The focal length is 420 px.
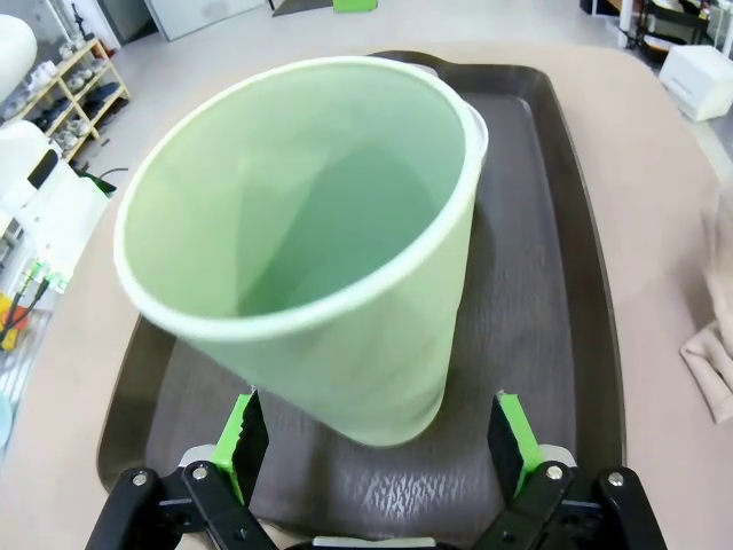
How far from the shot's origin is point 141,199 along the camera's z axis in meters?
0.089

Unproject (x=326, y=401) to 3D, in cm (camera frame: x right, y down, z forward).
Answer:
(-1.1, 3.0, 10.3)

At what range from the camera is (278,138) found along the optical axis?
11.4cm

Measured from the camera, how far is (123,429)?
216 millimetres

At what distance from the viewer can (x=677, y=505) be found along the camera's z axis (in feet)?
0.489

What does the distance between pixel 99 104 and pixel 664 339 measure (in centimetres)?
337.9

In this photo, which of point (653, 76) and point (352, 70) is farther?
point (653, 76)

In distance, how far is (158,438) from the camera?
22.3cm

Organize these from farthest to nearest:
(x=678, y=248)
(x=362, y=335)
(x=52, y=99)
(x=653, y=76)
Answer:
(x=52, y=99)
(x=653, y=76)
(x=678, y=248)
(x=362, y=335)

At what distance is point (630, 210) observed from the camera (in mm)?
249

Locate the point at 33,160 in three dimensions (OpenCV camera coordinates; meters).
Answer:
(-0.426, -0.156, 0.382)

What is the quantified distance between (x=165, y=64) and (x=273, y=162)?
3618mm

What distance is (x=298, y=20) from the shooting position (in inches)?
105.59

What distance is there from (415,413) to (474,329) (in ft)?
0.283

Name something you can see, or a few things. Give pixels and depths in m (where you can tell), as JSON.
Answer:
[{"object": "pale-green tumbler", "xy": [333, 264]}, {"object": "dark tray", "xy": [550, 345], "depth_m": 0.209}]

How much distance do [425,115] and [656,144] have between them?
11.82 inches

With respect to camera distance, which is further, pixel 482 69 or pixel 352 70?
pixel 482 69

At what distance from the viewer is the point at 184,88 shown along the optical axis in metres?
2.384
